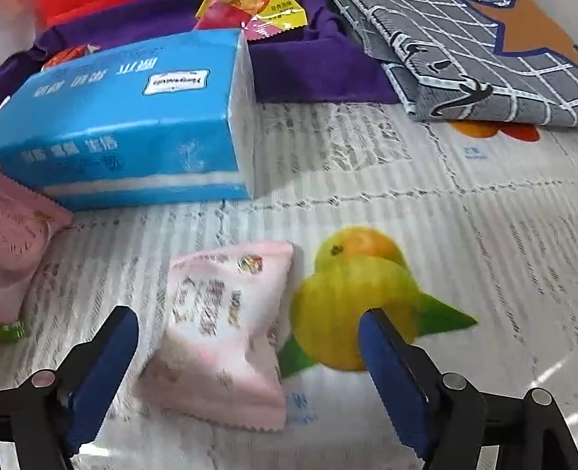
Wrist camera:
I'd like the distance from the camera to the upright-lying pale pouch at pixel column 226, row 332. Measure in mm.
119 mm.

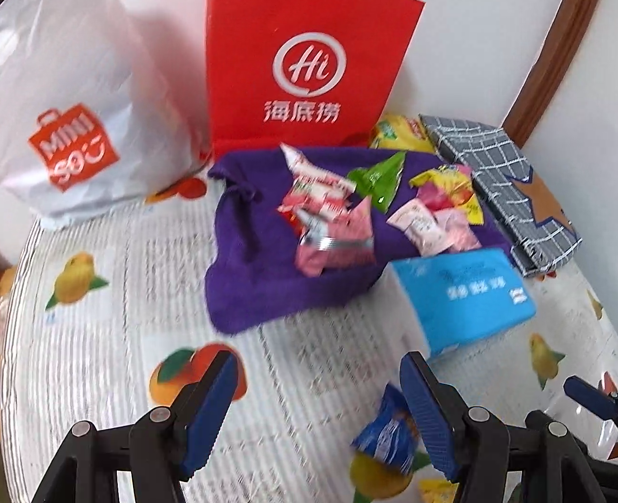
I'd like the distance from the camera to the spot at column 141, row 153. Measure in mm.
271 mm.

